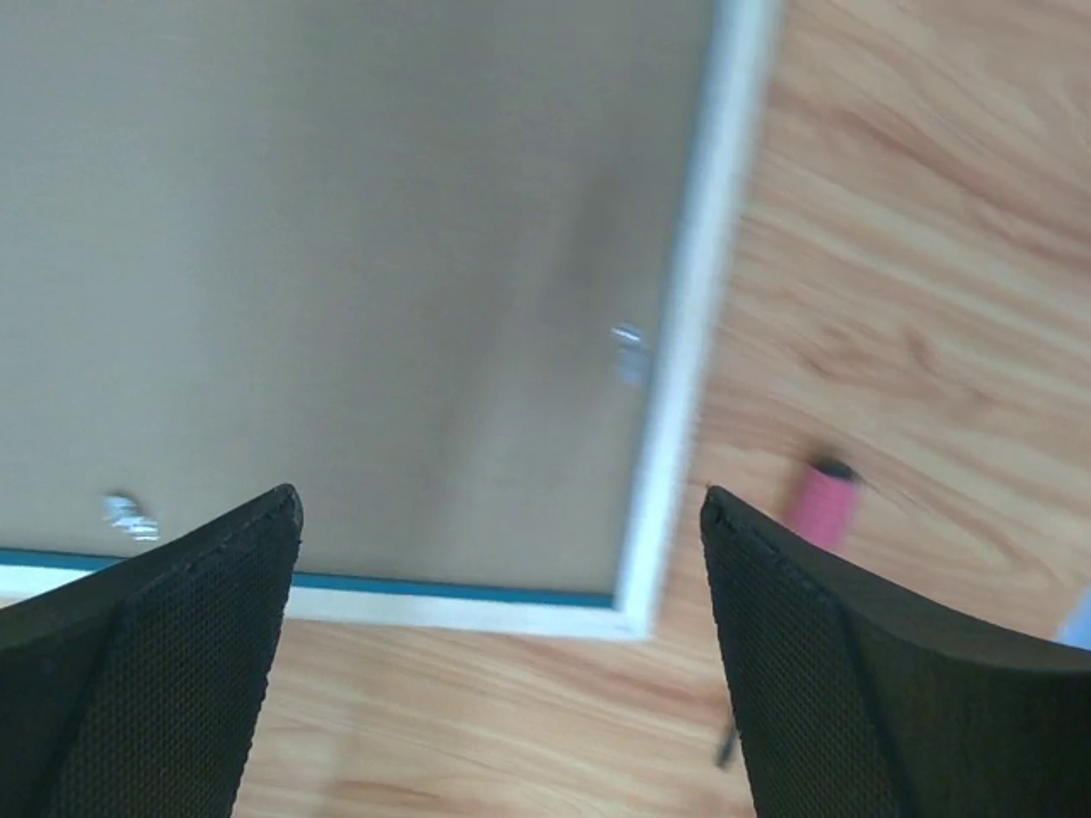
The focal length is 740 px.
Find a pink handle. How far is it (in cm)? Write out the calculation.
Position in the image: (829, 501)
Endpoints: (793, 487), (854, 514)
Span in the image = √((854 - 793)² + (514 - 487)²) = 67 px
Actual span ≈ 2.9 cm
Distance = focal length · actual span / span in the image = 740 · 2.9 / 67 = 32.0 cm
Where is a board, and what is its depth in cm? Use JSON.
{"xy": [256, 256], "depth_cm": 27.0}
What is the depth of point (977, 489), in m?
0.323
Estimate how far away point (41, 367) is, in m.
0.274
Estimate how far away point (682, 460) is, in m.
0.307
